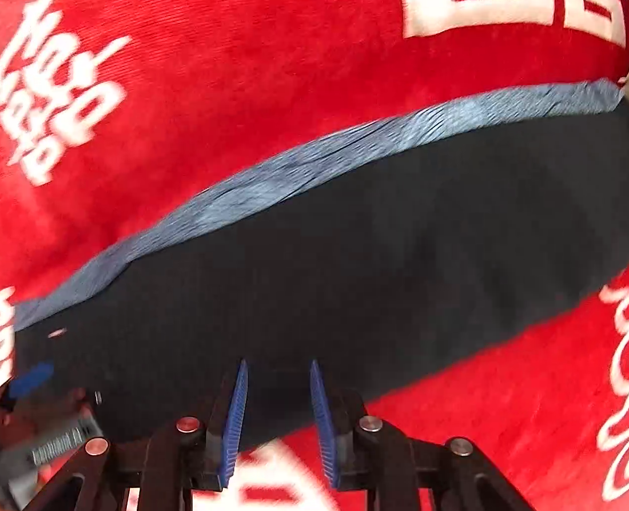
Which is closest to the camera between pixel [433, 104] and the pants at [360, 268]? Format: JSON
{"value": "pants at [360, 268]"}
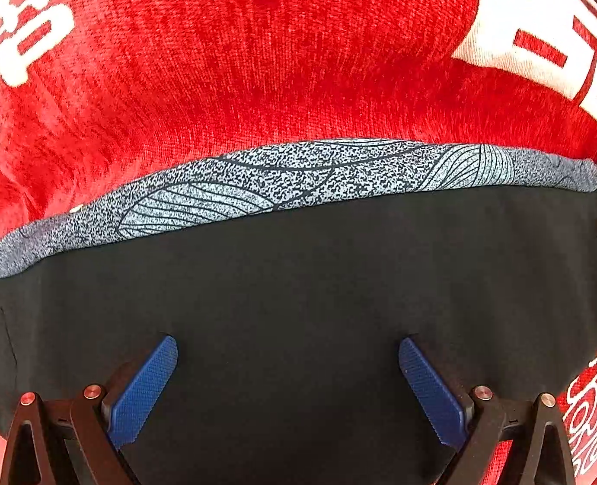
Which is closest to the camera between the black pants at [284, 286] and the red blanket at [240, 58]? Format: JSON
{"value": "red blanket"}
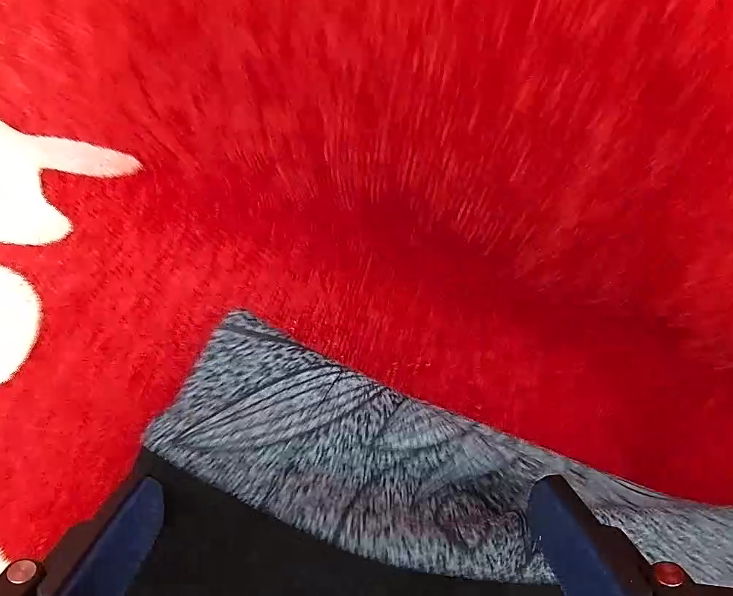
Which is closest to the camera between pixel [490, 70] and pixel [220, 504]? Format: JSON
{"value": "pixel [490, 70]"}
